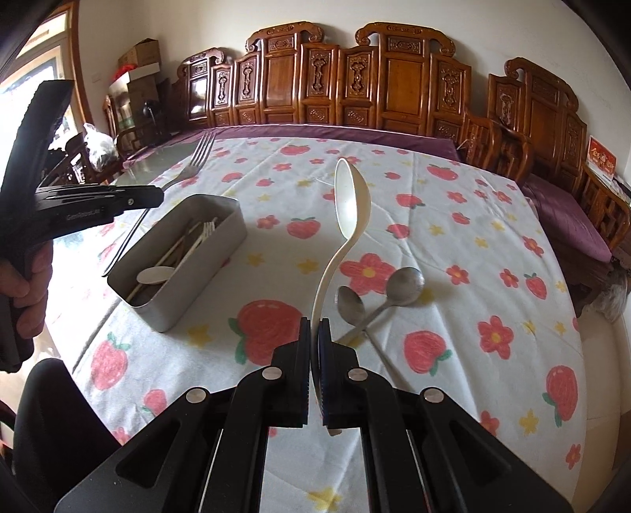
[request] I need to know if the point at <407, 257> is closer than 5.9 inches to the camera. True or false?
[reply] False
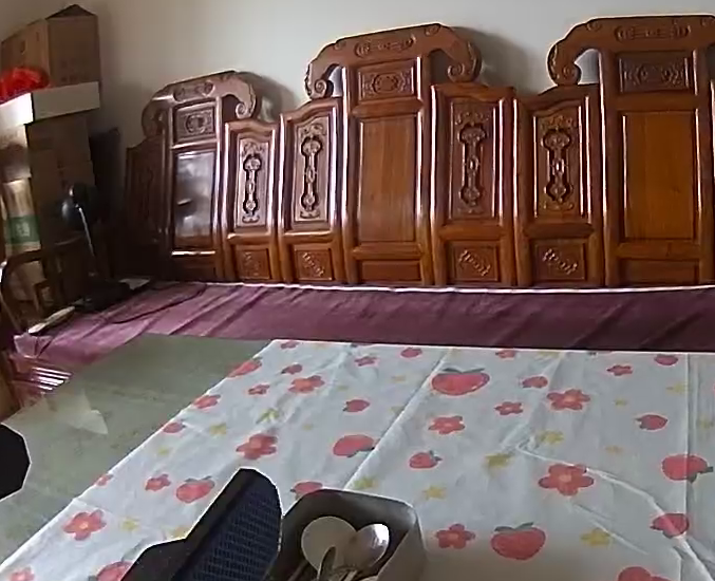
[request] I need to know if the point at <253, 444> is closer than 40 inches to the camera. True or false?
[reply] True
